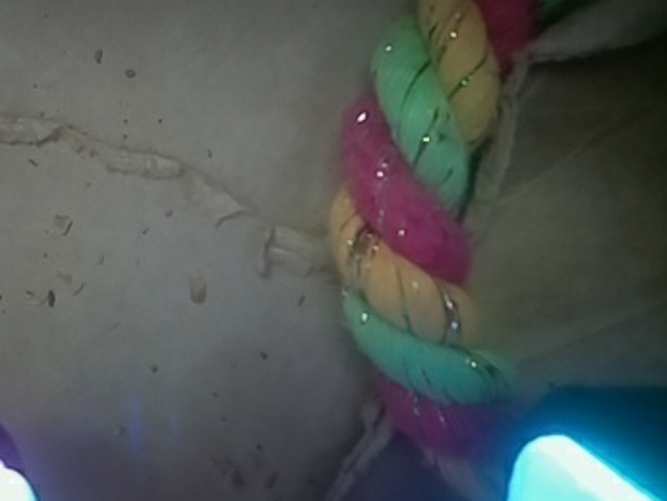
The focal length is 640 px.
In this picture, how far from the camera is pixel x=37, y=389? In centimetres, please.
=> approx. 9.4 centimeters
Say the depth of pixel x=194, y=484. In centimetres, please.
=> approx. 10.1 centimeters
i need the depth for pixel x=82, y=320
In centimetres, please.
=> approx. 9.5 centimeters
